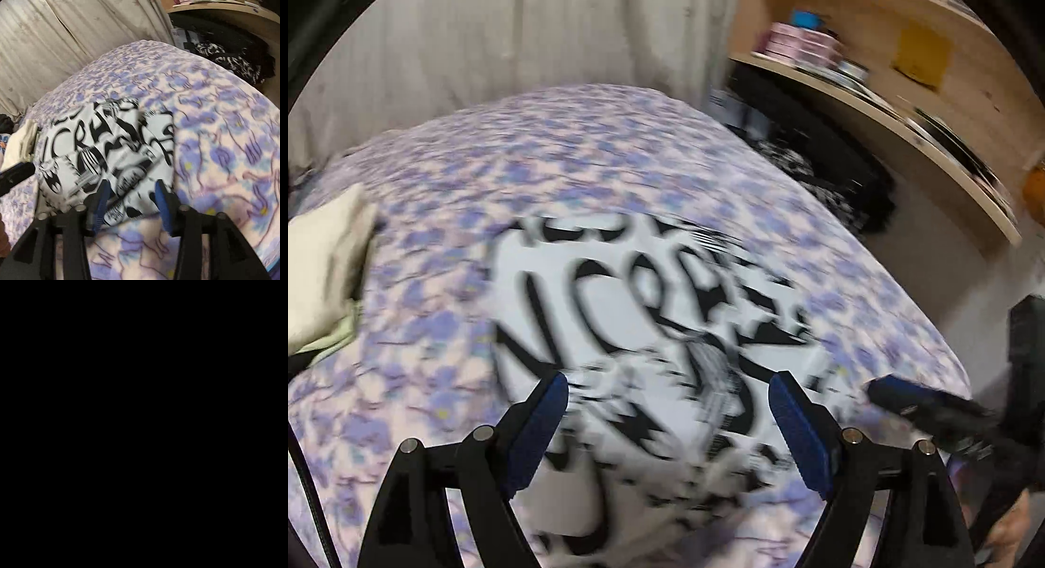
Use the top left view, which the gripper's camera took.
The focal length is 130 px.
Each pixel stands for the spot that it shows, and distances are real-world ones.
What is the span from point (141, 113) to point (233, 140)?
22.1 cm

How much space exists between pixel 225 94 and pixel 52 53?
1.477 metres

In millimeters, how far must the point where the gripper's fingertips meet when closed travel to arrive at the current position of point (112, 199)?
90

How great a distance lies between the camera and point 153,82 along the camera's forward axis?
408mm

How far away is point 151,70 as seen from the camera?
1.558 feet

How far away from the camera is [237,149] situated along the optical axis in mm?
185

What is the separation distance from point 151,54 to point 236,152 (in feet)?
2.050

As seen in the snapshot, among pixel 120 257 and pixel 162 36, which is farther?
pixel 162 36

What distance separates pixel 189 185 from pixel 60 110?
2.255 feet

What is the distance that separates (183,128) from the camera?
9.98 inches

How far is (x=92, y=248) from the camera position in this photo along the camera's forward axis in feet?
0.512

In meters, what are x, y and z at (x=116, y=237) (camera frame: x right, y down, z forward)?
(-0.035, 0.153, 0.165)

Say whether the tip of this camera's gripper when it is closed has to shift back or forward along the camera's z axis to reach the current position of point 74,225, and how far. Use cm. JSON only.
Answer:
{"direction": "back", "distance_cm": 6.9}

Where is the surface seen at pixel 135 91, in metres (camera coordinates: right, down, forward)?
(-0.013, -0.161, 0.420)

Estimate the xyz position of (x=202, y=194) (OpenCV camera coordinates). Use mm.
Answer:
(90, 74, 159)

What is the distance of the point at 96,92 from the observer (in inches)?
20.94

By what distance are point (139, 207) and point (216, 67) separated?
46.2 cm

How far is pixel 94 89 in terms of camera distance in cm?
56.7

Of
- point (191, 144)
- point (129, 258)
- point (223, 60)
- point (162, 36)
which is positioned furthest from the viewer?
point (162, 36)

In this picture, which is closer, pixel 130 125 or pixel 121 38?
pixel 130 125

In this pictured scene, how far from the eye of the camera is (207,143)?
0.701 ft

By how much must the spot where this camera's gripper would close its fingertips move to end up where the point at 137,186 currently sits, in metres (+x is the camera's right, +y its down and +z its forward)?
(0.003, 0.025, 0.063)

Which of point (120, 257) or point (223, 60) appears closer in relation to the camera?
point (120, 257)

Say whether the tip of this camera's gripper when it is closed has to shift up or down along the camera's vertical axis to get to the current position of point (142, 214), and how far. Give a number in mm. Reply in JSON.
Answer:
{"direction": "down", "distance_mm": 63}

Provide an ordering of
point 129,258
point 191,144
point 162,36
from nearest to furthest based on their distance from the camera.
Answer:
point 129,258 → point 191,144 → point 162,36

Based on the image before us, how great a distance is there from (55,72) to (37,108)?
1.523 ft

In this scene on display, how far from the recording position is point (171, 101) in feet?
1.068
